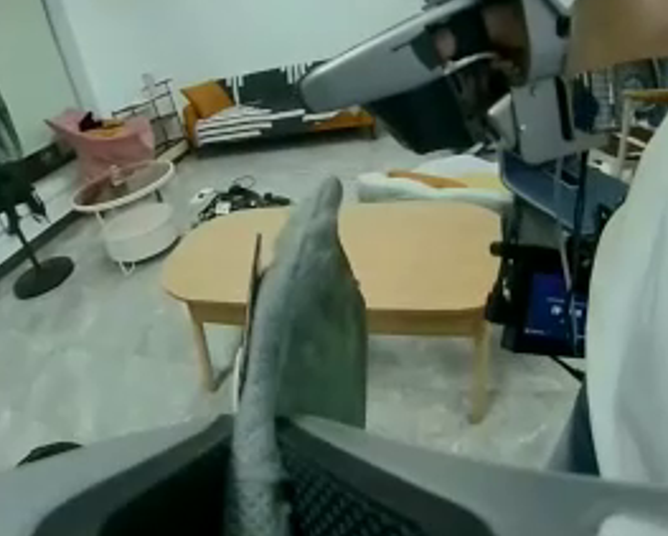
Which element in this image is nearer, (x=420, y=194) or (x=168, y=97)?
(x=420, y=194)

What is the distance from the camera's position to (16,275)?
204.0 centimetres

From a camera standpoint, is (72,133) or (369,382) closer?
(369,382)

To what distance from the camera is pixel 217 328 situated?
4.994 ft

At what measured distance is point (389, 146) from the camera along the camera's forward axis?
120.35 inches

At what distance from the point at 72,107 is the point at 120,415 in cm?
298.1

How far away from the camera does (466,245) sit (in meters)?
1.018

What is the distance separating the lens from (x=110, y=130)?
246.7 centimetres

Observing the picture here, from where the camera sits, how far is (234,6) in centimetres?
306.1

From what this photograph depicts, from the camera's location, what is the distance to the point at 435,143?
0.872 feet

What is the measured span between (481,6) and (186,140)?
3922 mm

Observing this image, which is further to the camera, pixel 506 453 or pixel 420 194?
pixel 420 194

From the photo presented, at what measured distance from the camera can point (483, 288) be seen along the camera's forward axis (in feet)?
2.839

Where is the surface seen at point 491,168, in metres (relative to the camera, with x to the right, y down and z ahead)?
(0.765, -0.458, 1.795)

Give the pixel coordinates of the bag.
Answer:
[288, 349]

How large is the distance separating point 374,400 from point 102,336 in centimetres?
120.9

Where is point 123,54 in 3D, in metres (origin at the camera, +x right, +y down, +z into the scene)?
(-2.023, -2.126, 3.051)

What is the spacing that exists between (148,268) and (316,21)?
271.3 cm
